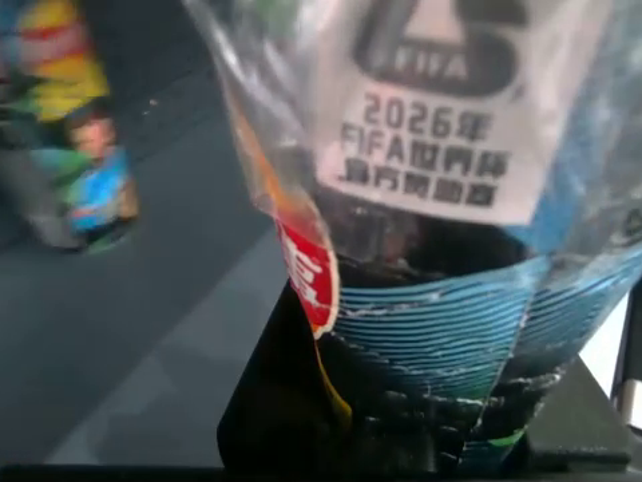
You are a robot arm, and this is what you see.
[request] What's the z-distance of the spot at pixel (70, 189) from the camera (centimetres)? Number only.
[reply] 30.1
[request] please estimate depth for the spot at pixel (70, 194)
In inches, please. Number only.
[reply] 11.9
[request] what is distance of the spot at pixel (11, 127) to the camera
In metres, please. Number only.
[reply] 0.263
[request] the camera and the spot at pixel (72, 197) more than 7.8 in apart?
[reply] Yes.
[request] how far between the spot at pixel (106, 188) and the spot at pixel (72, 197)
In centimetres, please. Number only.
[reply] 2.2
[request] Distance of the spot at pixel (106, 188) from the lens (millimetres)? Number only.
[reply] 318
